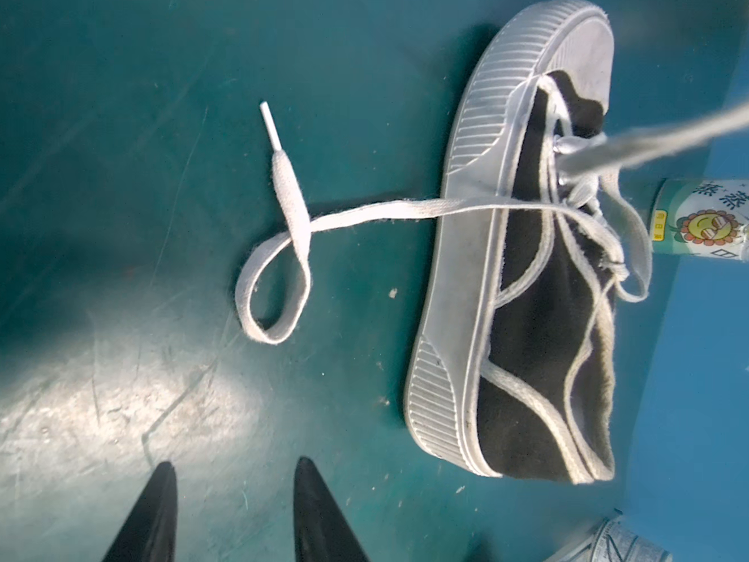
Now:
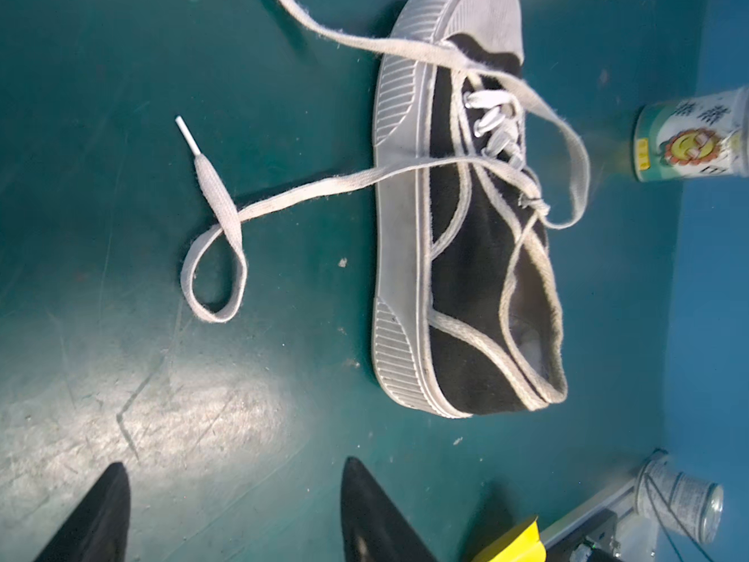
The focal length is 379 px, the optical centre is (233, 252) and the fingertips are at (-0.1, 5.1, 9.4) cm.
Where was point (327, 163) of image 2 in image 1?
[397, 184]
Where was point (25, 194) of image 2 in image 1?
[83, 161]
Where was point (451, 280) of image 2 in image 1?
[517, 334]
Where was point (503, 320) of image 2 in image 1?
[568, 386]
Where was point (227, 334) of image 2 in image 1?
[271, 357]
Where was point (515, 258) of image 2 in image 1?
[592, 323]
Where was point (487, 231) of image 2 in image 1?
[566, 289]
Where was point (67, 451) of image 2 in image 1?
[82, 472]
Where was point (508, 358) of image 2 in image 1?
[565, 427]
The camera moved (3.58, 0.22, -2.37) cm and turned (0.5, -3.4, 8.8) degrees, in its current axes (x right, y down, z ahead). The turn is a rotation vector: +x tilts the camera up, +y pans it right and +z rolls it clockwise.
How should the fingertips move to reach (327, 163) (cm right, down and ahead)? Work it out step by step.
Same point in image 1: (397, 184)
Lens distortion: small
Corrected for the turn = (397, 184) rotated by (-0.5, 3.4, -8.8) degrees = (411, 159)
Parallax in x = 411 - 327 = 84 px
Pixels from centre = 411 - 233 = 178 px
Depth = (focal length * move right - pixels from centre * move ahead) / parallax = (379 * 3.58 - 178 * (-2.37)) / 84 = (1356.82 - (-421.86)) / 84 = 1778.68 / 84 = 21.2 cm
Right of the camera ≈ 5.3 cm
Down from the camera ≈ -4.7 cm
From the fingertips = (right, down, depth) - fingertips = (5.3, -4.7, 21.2) - (-0.1, 5.1, 9.4) = (5.4, -9.8, 11.8) cm
Between the fingers? no
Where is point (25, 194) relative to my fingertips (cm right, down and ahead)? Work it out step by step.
Same point in image 1: (83, 161)
Lens distortion: small
Corrected for the turn = (83, 161) rotated by (-0.5, 3.4, -8.8) degrees = (97, 188)
Parallax in x = 97 - 25 = 72 px
Pixels from centre = 97 - 233 = -136 px
Depth = (focal length * move right - pixels from centre * move ahead) / parallax = (379 * 3.58 - (-136) * (-2.37)) / 72 = (1356.82 - 322.32) / 72 = 1034.5 / 72 = 14.4 cm
Right of the camera = (x - centre x) * depth / focal length = (25 - 233) * 14.4 / 379 = -7.9 cm
Down from the camera = (y - centre y) * depth / focal length = (194 - 252) * 14.4 / 379 = -2.2 cm
From the fingertips = (right, down, depth) - fingertips = (-7.9, -2.2, 14.4) - (-0.1, 5.1, 9.4) = (-7.8, -7.3, 5.0) cm
Between the fingers? no
